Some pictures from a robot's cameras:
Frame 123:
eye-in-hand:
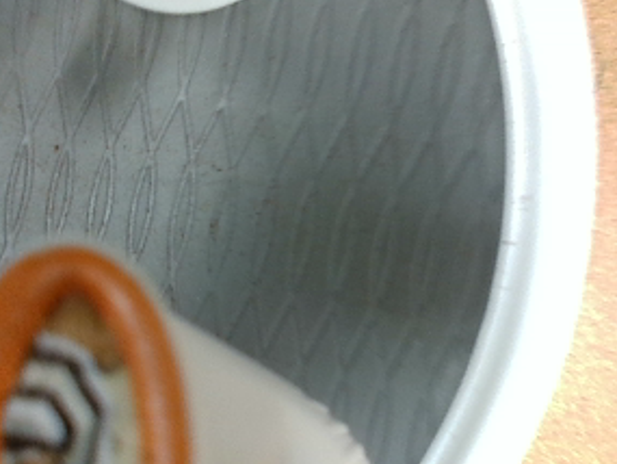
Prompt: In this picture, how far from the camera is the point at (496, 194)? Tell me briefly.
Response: I'd say 153mm.

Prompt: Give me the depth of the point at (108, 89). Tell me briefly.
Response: Close to 157mm.

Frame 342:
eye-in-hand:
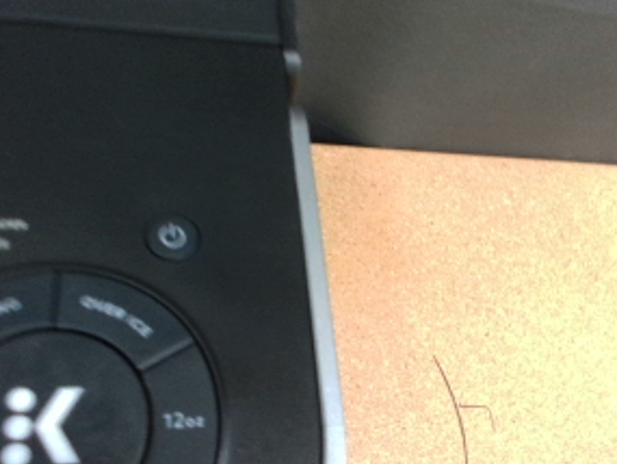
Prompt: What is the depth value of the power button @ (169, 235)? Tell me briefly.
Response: Roughly 153mm from the viewpoint.

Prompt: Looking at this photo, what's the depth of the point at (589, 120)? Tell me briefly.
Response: It's 551mm away.

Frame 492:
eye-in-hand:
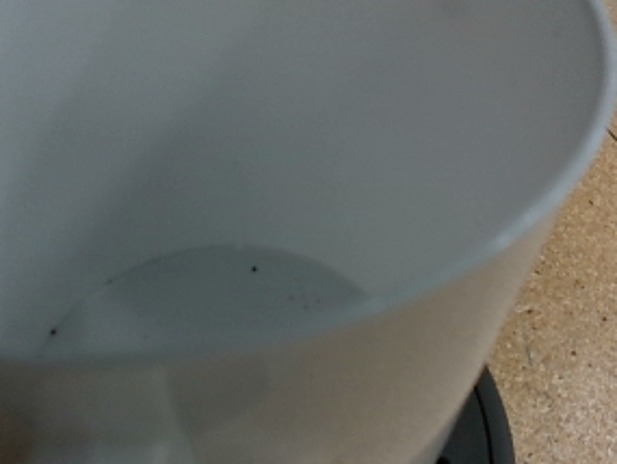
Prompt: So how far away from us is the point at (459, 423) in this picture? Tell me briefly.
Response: That's 136mm.

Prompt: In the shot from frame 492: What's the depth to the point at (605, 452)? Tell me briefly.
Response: Estimated at 167mm.

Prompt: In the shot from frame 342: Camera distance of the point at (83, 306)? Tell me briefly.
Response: Depth: 140mm.

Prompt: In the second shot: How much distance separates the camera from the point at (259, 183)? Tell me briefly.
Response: The depth is 166mm.

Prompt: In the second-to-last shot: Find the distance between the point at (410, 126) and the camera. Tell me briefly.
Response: I'd estimate 559mm.

